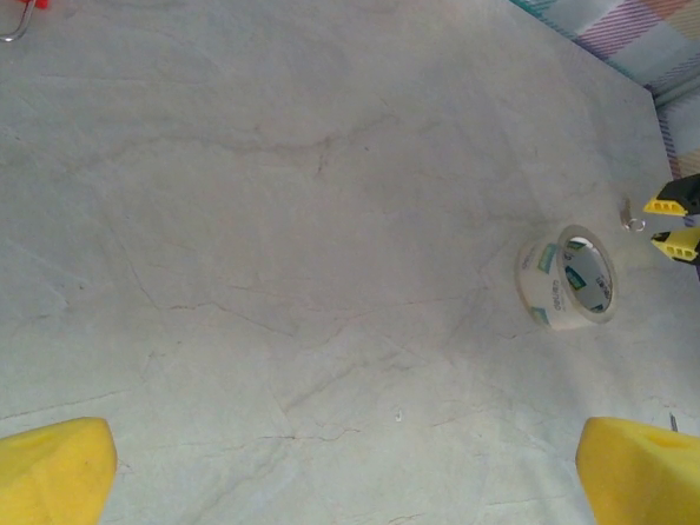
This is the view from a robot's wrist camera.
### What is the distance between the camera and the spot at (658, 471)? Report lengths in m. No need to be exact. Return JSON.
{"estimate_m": 0.07}

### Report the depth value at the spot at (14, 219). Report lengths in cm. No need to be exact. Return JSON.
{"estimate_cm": 25}

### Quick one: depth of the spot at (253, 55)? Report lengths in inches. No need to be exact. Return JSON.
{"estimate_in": 15}

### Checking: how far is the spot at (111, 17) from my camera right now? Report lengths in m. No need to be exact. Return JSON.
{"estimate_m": 0.32}

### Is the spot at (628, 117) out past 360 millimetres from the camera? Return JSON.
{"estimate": true}

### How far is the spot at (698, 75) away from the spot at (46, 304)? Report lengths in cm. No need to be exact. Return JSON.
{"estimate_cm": 102}

